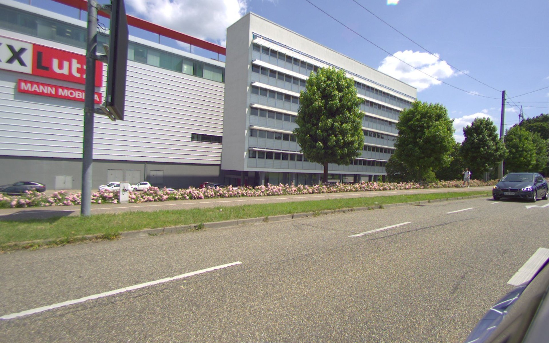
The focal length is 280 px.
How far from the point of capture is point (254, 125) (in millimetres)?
44975

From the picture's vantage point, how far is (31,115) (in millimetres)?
41983

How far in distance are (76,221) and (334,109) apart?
601 inches

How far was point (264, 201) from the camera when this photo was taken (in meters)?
11.8

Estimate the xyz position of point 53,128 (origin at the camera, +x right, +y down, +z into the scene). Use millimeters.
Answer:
(-33399, -5942, 43716)

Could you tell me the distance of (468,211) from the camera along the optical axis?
415 inches

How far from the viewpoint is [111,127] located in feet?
159

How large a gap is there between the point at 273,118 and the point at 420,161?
1093 inches

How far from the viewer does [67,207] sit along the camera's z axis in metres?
9.63

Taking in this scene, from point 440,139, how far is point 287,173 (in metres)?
32.7

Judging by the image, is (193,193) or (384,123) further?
(384,123)

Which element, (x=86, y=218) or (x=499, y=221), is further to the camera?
(x=499, y=221)

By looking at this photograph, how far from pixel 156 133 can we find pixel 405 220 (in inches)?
2047

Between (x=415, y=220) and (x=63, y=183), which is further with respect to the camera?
(x=63, y=183)

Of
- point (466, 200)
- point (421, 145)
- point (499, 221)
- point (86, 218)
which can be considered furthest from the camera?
point (421, 145)

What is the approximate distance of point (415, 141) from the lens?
83.7ft

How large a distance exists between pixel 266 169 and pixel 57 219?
4173 cm

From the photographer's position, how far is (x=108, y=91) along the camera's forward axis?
657 cm

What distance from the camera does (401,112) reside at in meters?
27.5

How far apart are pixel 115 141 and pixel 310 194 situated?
147 ft

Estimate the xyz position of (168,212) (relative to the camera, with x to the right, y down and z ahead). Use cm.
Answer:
(-310, 130, 859)

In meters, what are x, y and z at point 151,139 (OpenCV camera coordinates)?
(-22.10, -5.13, 52.77)

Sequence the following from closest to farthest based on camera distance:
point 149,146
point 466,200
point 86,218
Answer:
1. point 86,218
2. point 466,200
3. point 149,146
